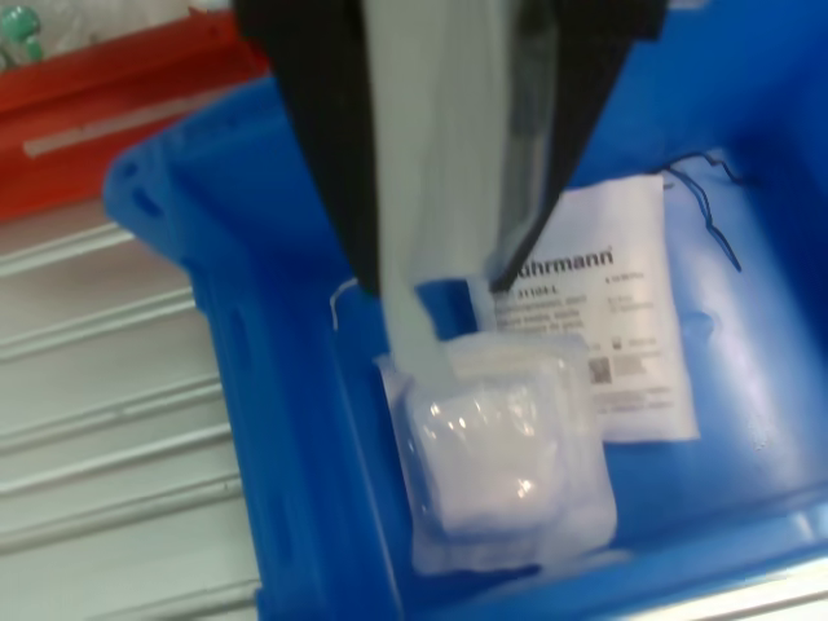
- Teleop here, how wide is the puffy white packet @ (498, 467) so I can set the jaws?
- Around 2.6 inches across.
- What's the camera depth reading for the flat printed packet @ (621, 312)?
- 10.3 inches.
